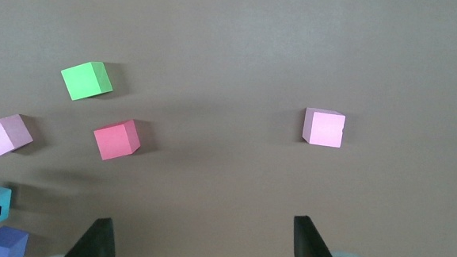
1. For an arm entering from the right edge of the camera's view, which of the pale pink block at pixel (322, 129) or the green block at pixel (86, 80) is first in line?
the pale pink block
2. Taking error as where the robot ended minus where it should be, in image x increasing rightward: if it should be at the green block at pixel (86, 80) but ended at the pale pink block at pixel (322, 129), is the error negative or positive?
positive
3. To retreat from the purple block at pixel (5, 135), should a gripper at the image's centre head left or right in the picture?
right
